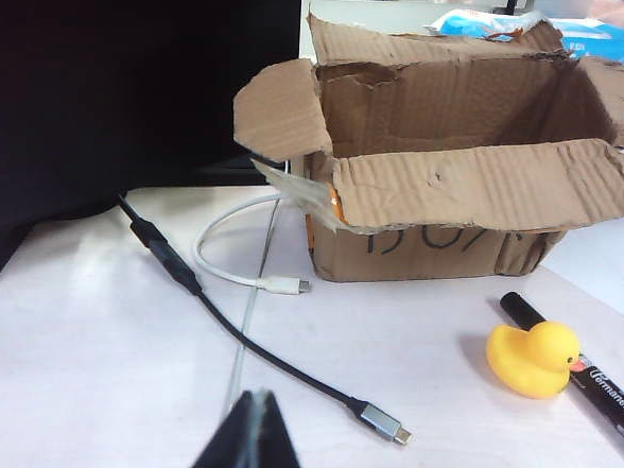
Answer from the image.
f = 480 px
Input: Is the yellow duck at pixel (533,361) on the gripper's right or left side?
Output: I'm going with right.
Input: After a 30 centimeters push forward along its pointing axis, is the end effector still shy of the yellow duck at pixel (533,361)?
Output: No
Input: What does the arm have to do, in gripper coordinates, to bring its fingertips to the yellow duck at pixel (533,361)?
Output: Move 13.8 centimeters to the right, 13.0 centimeters down and 13.9 centimeters forward.
